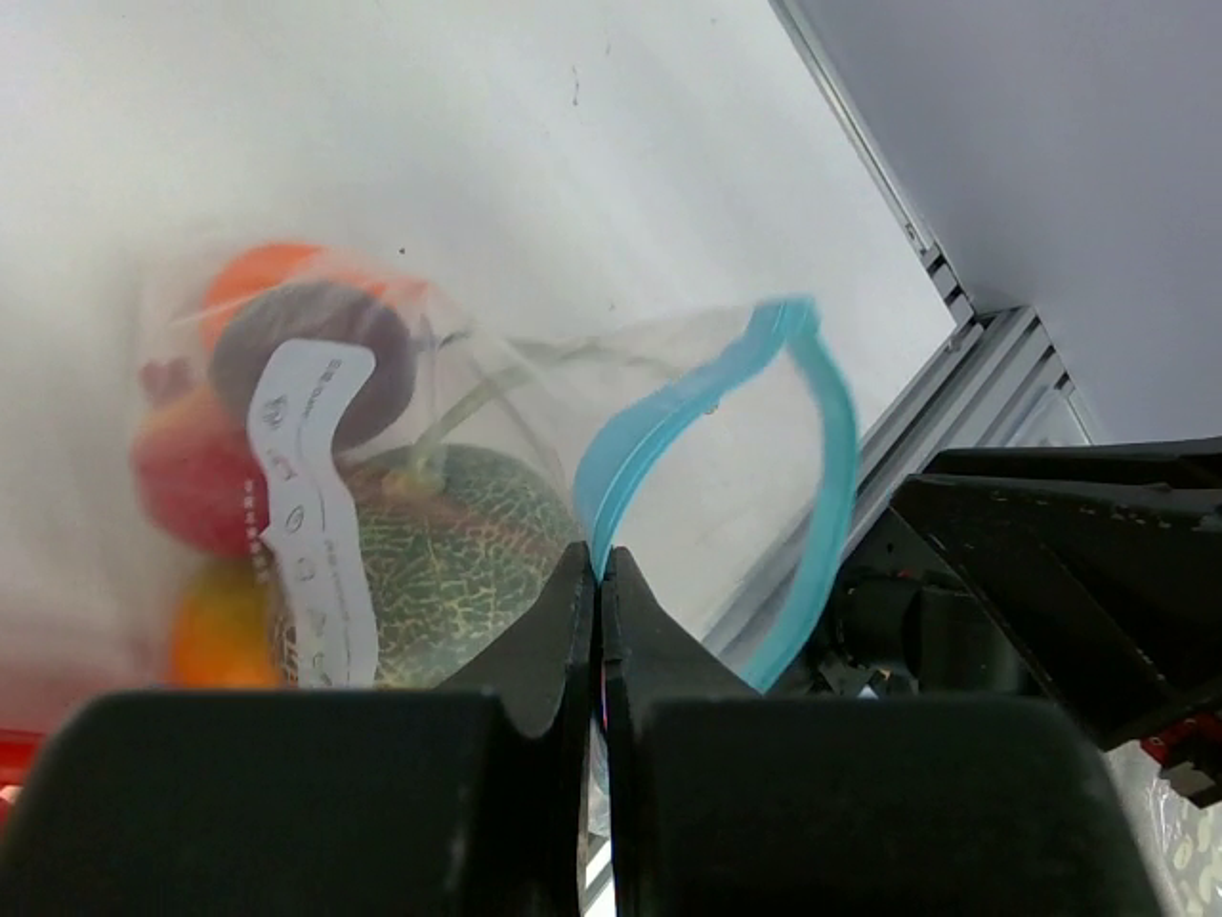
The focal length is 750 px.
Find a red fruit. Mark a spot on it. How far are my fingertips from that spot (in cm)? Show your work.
Where the fingertips would meet: pixel (604, 562), depth ≈ 14.9 cm
Red fruit: pixel (201, 486), depth ≈ 32.6 cm
Forward = object depth - fingertip depth = 32.6 - 14.9 = 17.7 cm
Right of the fingertips ≈ -18.0 cm
Down from the fingertips ≈ -1.0 cm
Straight-line distance = √(forward² + right² + down²) = √(17.7² + (-18.0)² + (-1.0)²) = 25.3 cm
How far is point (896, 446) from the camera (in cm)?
55.5
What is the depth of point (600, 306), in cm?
43.8
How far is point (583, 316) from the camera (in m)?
0.433
